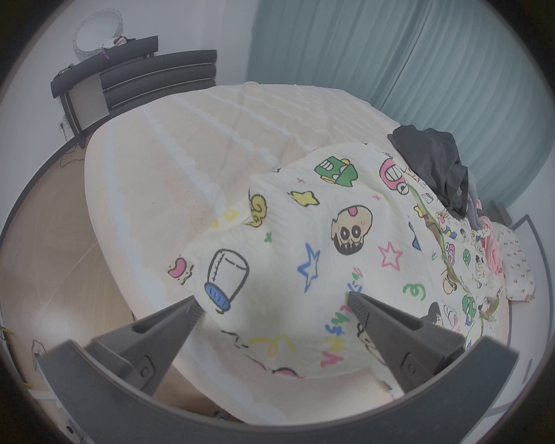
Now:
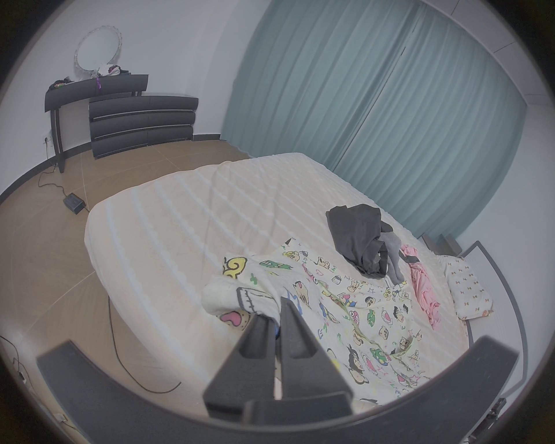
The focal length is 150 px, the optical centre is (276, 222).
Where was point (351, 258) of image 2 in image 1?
[431, 184]
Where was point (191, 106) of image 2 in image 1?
[210, 59]
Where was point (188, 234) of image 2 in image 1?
[208, 123]
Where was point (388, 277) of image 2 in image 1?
[467, 220]
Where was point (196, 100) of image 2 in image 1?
[214, 52]
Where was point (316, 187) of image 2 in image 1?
[368, 115]
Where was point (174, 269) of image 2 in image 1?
[178, 157]
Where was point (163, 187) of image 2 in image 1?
[180, 97]
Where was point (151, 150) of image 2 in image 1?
hidden
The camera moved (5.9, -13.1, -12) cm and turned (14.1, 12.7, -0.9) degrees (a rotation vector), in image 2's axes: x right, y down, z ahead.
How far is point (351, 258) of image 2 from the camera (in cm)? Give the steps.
Same point in image 1: (431, 184)
Lens distortion: too large to triangulate
Estimated depth ≈ 45.8 cm
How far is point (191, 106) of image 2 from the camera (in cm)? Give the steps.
Same point in image 1: (210, 59)
Lens distortion: too large to triangulate
Estimated depth ≈ 134.3 cm
